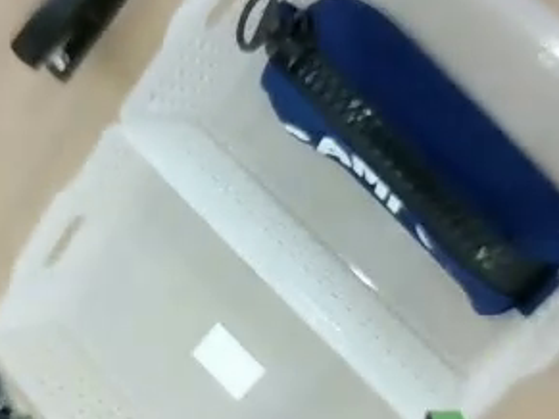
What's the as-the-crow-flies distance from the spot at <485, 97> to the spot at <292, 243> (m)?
0.153

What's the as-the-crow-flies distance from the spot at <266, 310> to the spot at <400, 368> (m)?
0.123

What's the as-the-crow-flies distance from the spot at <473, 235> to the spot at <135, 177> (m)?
0.259

